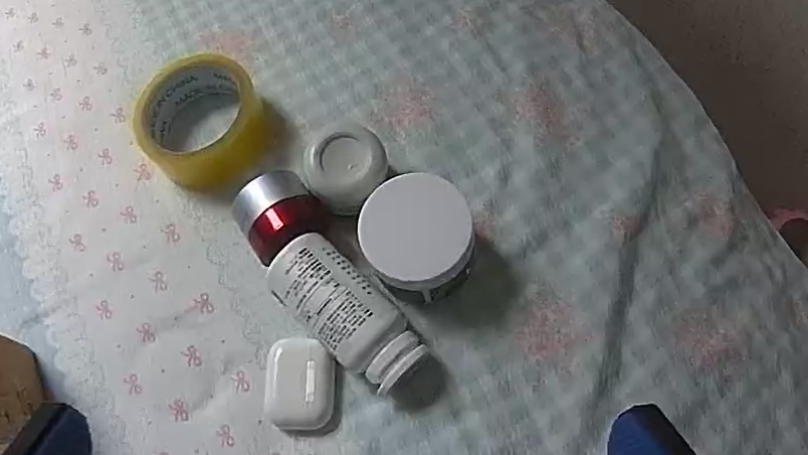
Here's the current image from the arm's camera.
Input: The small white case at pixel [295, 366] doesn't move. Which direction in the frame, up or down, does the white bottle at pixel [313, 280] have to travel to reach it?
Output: Down
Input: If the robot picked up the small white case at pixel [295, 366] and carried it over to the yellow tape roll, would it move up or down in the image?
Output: Up
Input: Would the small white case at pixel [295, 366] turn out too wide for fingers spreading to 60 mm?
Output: Nope
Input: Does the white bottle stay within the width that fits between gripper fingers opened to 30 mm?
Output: Nope
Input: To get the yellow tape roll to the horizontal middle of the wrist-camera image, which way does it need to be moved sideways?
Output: Right
